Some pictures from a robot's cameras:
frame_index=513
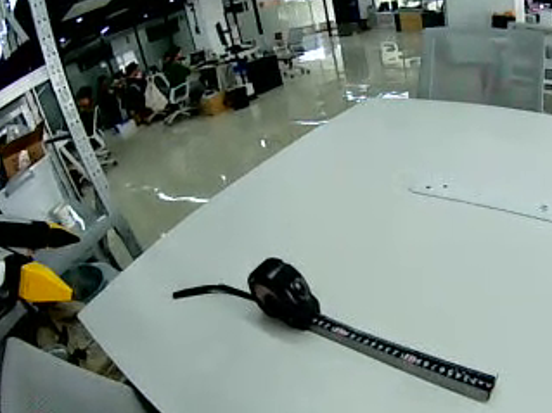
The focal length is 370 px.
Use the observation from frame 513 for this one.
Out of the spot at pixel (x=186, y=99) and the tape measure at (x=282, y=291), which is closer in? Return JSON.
{"estimate": "tape measure at (x=282, y=291)"}
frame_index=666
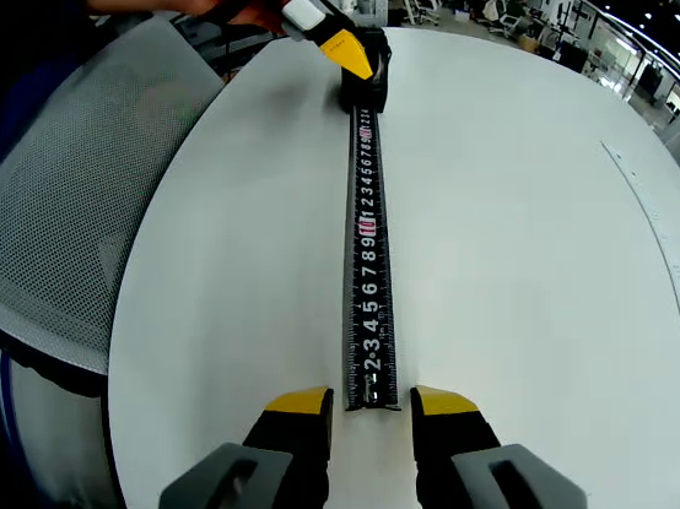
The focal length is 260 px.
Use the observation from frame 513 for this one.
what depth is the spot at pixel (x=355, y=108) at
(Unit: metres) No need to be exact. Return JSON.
{"estimate_m": 1.2}
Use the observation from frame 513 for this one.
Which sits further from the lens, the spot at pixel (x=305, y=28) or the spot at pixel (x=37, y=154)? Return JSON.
{"estimate": "spot at pixel (x=305, y=28)"}
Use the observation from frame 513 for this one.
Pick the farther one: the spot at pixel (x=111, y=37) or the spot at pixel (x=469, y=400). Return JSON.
{"estimate": "spot at pixel (x=111, y=37)"}
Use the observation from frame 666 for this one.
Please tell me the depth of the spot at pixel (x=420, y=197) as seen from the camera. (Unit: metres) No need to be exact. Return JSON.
{"estimate_m": 0.2}
